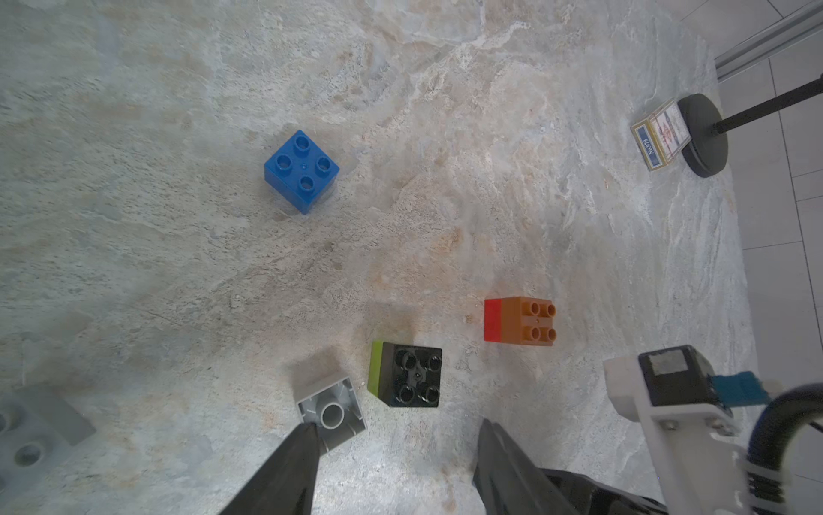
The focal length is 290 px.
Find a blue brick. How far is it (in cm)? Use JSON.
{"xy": [301, 172], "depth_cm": 16.6}
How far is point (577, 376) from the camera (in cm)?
26.0
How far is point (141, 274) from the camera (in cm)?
14.4
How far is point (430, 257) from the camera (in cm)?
21.3
